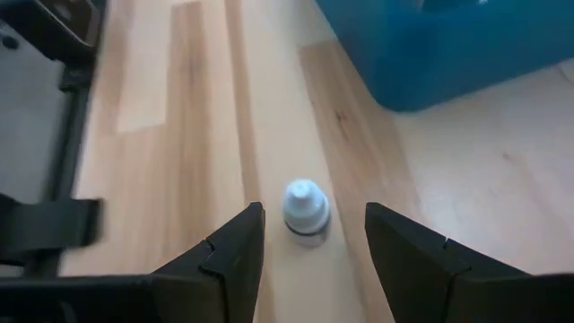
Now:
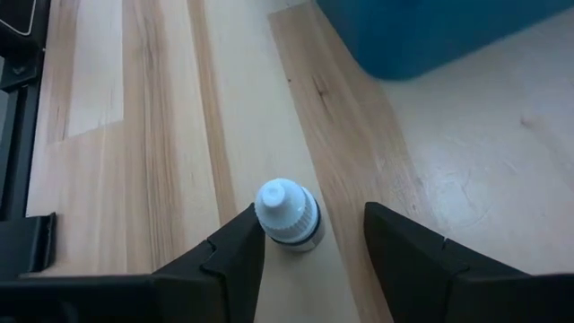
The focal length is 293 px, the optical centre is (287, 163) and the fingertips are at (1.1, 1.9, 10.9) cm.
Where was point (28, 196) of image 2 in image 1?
[77, 182]
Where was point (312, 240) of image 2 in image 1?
[321, 237]
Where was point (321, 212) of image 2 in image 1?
[331, 213]
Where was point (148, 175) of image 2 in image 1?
[184, 175]
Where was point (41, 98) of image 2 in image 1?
[92, 99]
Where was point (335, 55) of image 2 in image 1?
[353, 86]
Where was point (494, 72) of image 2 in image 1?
[485, 113]
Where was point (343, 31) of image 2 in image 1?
[360, 68]
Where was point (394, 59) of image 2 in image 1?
[403, 94]
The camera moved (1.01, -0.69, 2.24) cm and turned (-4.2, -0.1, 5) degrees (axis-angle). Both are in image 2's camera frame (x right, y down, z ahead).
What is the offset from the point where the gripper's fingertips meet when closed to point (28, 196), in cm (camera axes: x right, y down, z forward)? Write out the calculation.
Match in image 1: (77, 182)
Lens distortion: small
Without the rotation = (77, 182) rotated by (4.2, 0.1, -5) degrees = (80, 179)
Shift in x = 80 - 28 = 52 px
Pixels from centre = 80 - 287 = -207 px
Depth = (focal length · move right - pixels from centre · move ahead) / shift = (293 · 1.01 - (-207) · 2.24) / 52 = (295.93 - (-463.68)) / 52 = 759.61 / 52 = 14.6 cm
Right of the camera ≈ -13.1 cm
Down from the camera ≈ 1.7 cm
Offset = (right, down, depth) - fingertips = (-13.1, 1.7, 14.6) - (1.1, 1.9, 10.9) = (-14.2, -0.2, 3.7) cm
Would the fingertips close on that exact spot? no
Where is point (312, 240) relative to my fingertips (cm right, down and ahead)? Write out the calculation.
Match in image 1: (321, 237)
Lens distortion: small
Without the rotation = (321, 237) rotated by (4.2, 0.1, -5) degrees = (326, 211)
Shift in y = 211 - 240 = -29 px
Pixels from centre = 211 - 163 = 48 px
Depth = (focal length · move down - pixels from centre · move ahead) / shift = (293 · (-0.69) - 48 · 2.24) / (-29) = (-202.17 - 107.52) / (-29) = -309.69 / (-29) = 10.7 cm
Right of the camera = (x - centre x) · depth / focal length = (312 - 287) · 10.7 / 293 = 0.9 cm
Down from the camera = (y - centre y) · depth / focal length = (240 - 163) · 10.7 / 293 = 2.8 cm
Offset = (right, down, depth) - fingertips = (0.9, 2.8, 10.7) - (1.1, 1.9, 10.9) = (-0.2, 0.9, -0.2) cm
Would the fingertips close on that exact spot? yes
